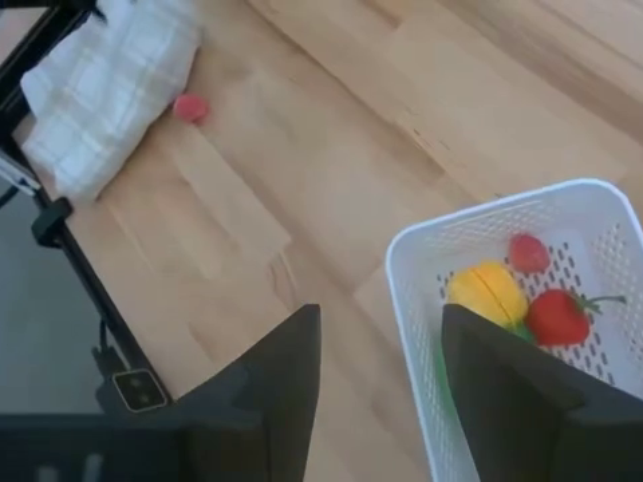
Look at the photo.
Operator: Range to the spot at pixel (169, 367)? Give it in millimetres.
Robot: 443 mm.
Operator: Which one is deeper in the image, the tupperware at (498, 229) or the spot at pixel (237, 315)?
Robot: The spot at pixel (237, 315).
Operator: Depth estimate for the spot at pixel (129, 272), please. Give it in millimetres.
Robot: 487 mm.
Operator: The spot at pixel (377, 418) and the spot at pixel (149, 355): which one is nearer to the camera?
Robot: The spot at pixel (377, 418).
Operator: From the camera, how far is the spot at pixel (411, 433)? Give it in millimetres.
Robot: 343 mm.
